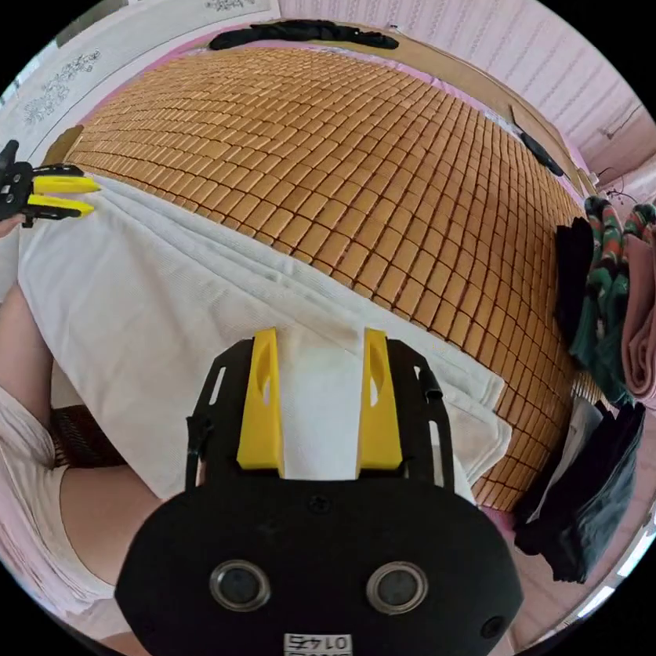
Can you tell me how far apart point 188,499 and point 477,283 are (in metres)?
0.303

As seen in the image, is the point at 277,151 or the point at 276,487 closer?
the point at 276,487

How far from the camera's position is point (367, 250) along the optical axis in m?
0.222

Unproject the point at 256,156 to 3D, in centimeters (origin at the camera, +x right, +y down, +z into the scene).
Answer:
(-9.5, -23.3, 23.2)

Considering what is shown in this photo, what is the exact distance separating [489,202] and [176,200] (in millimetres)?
449

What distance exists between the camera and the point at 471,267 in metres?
0.228

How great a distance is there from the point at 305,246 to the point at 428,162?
24.0cm

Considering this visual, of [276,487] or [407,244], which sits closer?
[276,487]

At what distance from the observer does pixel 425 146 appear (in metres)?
0.256

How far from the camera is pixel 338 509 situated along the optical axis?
4.2 centimetres

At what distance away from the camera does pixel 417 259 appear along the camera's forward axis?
0.226 m

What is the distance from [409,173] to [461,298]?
0.183m

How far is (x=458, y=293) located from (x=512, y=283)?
104 millimetres

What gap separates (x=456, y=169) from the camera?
0.836ft

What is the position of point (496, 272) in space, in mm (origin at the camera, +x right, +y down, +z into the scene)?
(222, -73, 232)

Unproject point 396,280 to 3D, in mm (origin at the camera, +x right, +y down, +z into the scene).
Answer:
(72, -50, 221)

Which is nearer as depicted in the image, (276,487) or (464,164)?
(276,487)

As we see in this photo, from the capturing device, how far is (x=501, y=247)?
9.44 inches

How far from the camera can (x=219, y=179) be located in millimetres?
223

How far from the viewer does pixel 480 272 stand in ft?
0.746

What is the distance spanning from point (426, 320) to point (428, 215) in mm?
134
